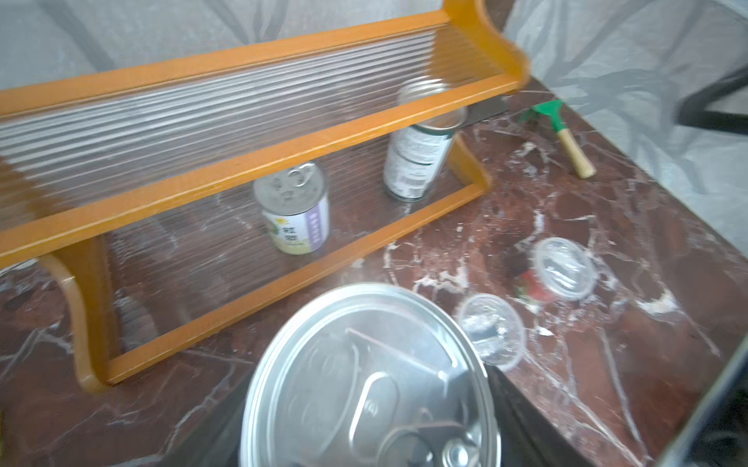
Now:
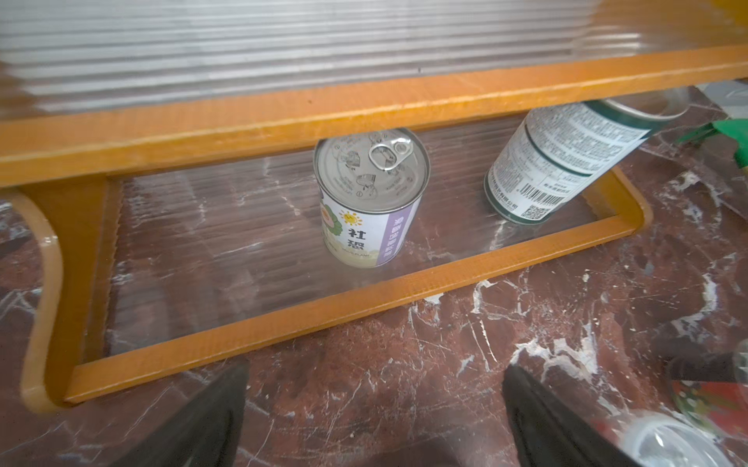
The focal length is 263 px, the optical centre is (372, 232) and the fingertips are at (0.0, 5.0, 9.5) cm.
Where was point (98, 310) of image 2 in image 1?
[110, 325]
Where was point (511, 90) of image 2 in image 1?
[345, 136]
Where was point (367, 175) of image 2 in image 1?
[287, 192]
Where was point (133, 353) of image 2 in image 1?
[147, 344]
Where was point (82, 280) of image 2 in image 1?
[94, 306]
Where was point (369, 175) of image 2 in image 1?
[288, 191]
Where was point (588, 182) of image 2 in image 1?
[433, 168]
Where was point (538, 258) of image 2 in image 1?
[421, 222]
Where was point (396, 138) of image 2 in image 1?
[303, 164]
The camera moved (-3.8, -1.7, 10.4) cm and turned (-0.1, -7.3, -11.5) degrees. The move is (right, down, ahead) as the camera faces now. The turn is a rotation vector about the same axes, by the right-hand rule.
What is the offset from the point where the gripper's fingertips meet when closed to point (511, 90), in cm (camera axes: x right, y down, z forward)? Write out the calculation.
In image 1: (345, 136)
Lens distortion: small
With the camera's turn undone = (345, 136) rotated by (0.1, 7.3, 11.5) degrees = (398, 135)
Shift in x = 398 − 511 = -113 px
Pixels from centre = 398 − 372 = 26 px
Depth = (focal length × move right − pixels from centre × move ahead) ÷ shift = (263 × (-3.8) − 26 × 10.4) ÷ (-113) = (-999.4 − 270.4) ÷ (-113) = -1269.8 ÷ (-113) = 11.2 cm
Right of the camera ≈ 5.9 cm
Down from the camera ≈ -5.7 cm
Offset = (right, down, depth) − fingertips = (5.9, -5.7, 11.2) − (0.0, 5.0, 9.5) = (5.9, -10.7, 1.7) cm
Between the fingers? no
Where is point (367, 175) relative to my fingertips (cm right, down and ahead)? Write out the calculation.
In image 1: (287, 192)
Lens distortion: small
With the camera's turn undone = (287, 192) rotated by (0.1, 7.3, 11.5) degrees = (332, 180)
Shift in x = 332 − 367 = -35 px
Pixels from centre = 332 − 372 = -40 px
Depth = (focal length × move right − pixels from centre × move ahead) ÷ shift = (263 × (-3.8) − (-40) × 10.4) ÷ (-35) = (-999.4 − (-416)) ÷ (-35) = -583.4 ÷ (-35) = 16.7 cm
Right of the camera ≈ -0.3 cm
Down from the camera ≈ -3.4 cm
Offset = (right, down, depth) − fingertips = (-0.3, -3.4, 16.7) − (0.0, 5.0, 9.5) = (-0.3, -8.4, 7.2) cm
Between the fingers? no
